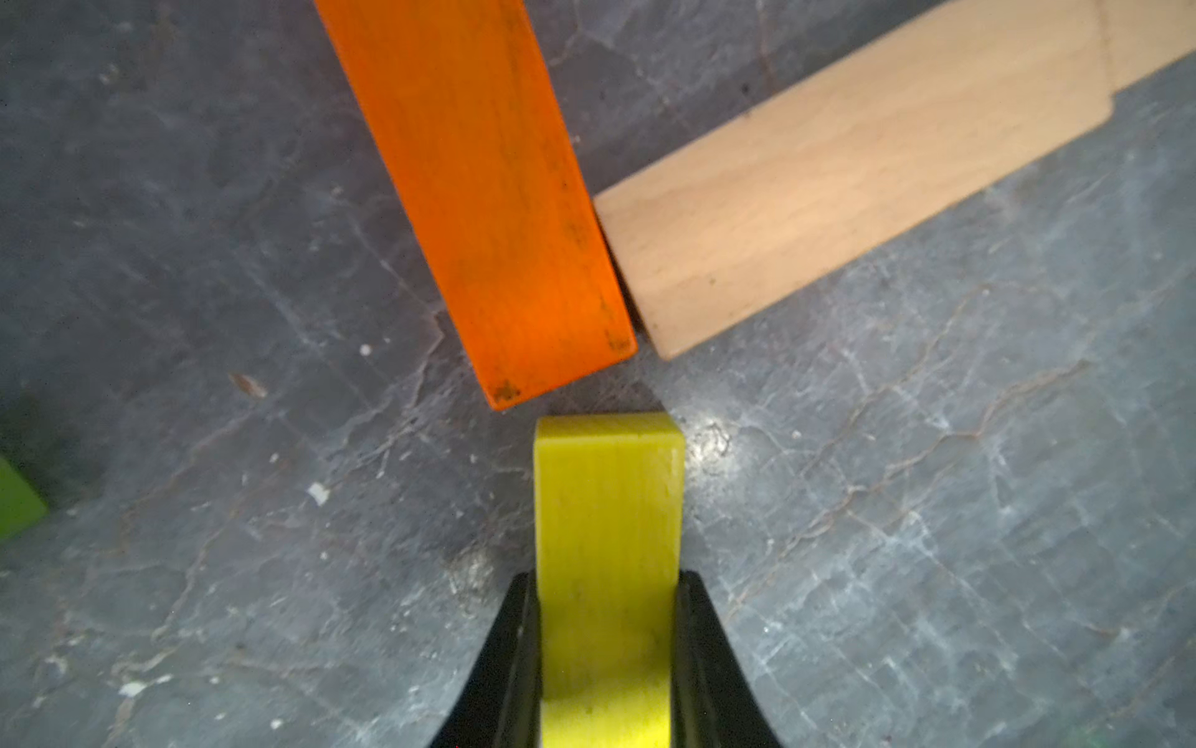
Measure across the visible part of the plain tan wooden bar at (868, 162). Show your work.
Real size ≈ 3.0 cm
Endpoints: (819, 72), (905, 230)
Size in the image = √((905 − 819)² + (230 − 72)²) = 180 px
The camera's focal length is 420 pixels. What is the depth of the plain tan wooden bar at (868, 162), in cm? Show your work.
Depth = focal length × real size / size in the image = 420 × 3.0 / 180 = 7.0 cm
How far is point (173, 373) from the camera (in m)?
0.081
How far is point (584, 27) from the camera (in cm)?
7.4
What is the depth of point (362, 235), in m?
0.079
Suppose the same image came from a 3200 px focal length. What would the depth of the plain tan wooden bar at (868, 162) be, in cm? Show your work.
Depth = focal length × real size / size in the image = 3200 × 3.0 / 180 = 53.3 cm
